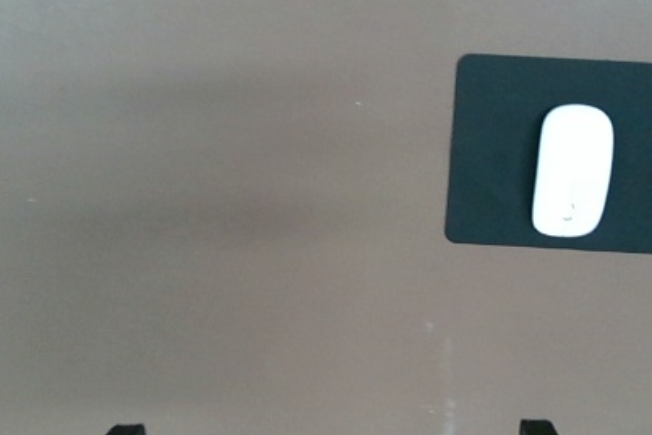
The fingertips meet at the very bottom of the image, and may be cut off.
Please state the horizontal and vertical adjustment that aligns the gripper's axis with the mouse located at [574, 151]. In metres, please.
It's 0.172 metres right and 0.067 metres up in the gripper's frame.

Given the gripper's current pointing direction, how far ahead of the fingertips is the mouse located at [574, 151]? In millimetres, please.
The mouse located at [574, 151]: 358 millimetres.

